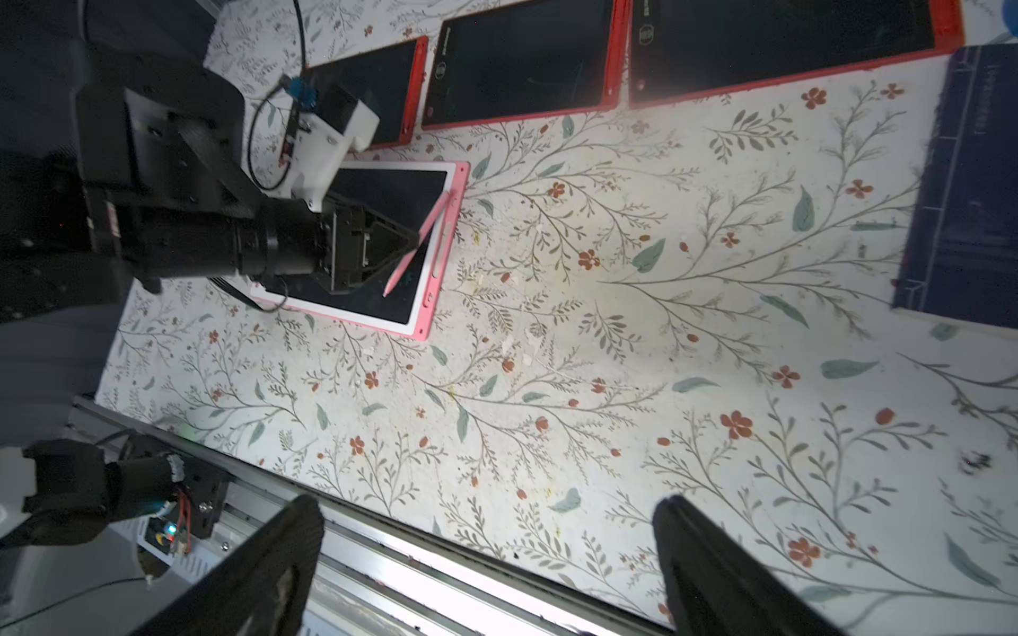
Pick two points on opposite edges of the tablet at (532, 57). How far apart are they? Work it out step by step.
Actual size: about 21.6 cm
Opposite edges: (432, 69), (623, 48)
Apparent size = sqrt((623 - 432)^2 + (69 - 48)^2) = 192 px
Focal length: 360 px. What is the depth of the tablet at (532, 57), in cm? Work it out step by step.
Depth = focal length * actual size / apparent size = 360 * 21.6 / 192 = 40.5 cm
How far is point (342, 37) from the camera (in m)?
0.508
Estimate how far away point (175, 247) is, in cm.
21.8
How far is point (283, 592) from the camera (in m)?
0.080
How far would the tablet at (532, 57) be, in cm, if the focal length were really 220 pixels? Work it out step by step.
Depth = focal length * actual size / apparent size = 220 * 21.6 / 192 = 24.8 cm
